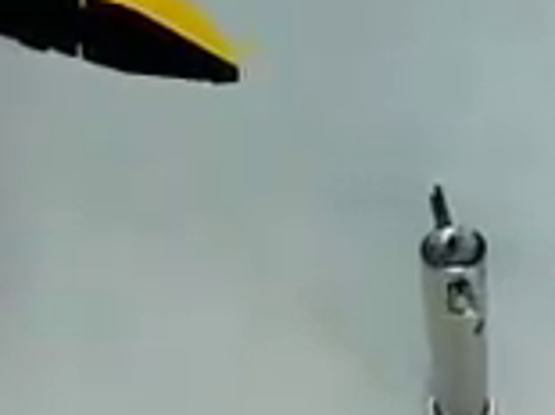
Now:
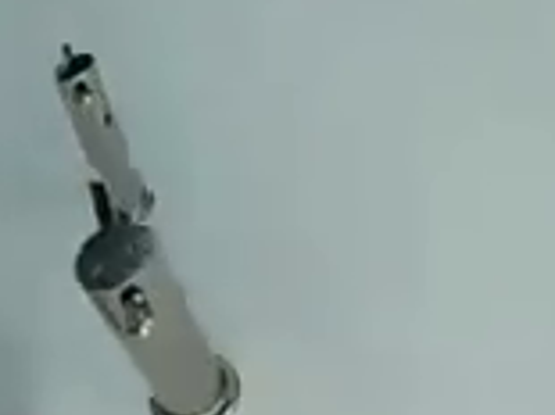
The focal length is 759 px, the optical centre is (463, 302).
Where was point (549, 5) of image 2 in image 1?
out of view
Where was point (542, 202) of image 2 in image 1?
out of view
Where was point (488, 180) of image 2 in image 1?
out of view
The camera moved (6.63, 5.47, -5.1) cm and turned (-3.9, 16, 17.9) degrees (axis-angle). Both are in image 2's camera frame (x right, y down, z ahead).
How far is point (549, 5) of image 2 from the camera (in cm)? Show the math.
In image 1: out of view, so can't triangulate
Depth ≈ 32.1 cm
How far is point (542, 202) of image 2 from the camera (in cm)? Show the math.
In image 1: out of view, so can't triangulate
Depth ≈ 24.8 cm
